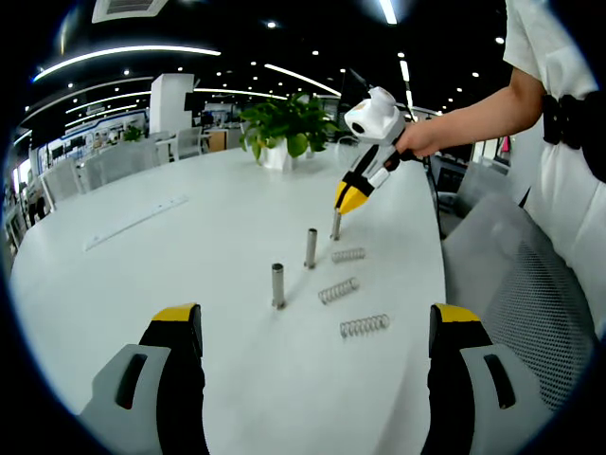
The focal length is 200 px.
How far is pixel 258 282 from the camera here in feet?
0.782

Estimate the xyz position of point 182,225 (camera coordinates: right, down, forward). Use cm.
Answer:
(-25.3, 0.6, 33.4)

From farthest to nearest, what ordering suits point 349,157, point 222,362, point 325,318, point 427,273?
point 349,157 > point 427,273 > point 325,318 > point 222,362

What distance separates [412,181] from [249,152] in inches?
35.11

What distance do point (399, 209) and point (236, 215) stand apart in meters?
0.406

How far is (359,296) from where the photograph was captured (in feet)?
0.766

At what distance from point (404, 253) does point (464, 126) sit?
9.34 inches

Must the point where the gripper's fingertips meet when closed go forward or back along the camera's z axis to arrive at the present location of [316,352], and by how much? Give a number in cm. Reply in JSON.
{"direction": "forward", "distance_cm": 4.8}

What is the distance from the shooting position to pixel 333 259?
0.954 feet

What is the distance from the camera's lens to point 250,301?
21.0cm

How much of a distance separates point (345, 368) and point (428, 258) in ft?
0.829

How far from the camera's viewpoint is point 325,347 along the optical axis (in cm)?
16.8

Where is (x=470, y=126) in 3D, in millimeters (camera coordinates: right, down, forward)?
(239, -144, 206)

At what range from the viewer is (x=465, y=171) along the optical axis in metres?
2.140

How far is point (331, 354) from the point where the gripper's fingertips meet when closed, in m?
0.084

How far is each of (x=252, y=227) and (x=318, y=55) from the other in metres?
5.167

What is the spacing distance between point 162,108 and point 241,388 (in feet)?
20.341

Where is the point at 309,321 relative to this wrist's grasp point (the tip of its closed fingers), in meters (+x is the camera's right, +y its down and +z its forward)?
(-0.006, 0.048, 0.080)

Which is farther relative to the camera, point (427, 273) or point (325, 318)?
point (427, 273)

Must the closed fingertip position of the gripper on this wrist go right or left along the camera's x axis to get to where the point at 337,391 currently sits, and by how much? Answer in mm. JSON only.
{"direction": "right", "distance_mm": 19}

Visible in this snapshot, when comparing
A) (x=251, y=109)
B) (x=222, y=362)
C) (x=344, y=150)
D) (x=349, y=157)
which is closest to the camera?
(x=222, y=362)

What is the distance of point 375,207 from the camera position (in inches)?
19.58

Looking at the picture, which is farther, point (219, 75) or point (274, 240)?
point (219, 75)

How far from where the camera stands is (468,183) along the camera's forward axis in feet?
4.158

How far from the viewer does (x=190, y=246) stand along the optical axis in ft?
0.925

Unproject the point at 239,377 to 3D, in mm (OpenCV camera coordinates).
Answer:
(-64, 136, 128)
